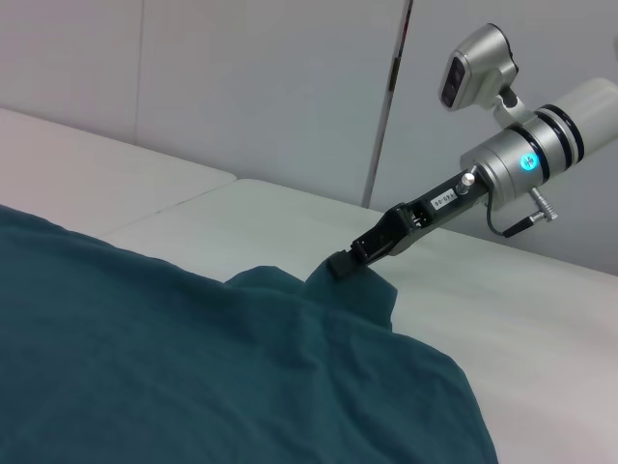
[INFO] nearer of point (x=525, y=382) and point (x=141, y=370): point (x=141, y=370)
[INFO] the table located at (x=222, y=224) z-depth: 0.66 m
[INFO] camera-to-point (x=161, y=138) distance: 0.90 m
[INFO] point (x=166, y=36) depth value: 0.84 m
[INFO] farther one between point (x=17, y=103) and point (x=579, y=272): point (x=17, y=103)
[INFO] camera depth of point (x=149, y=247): 0.57 m
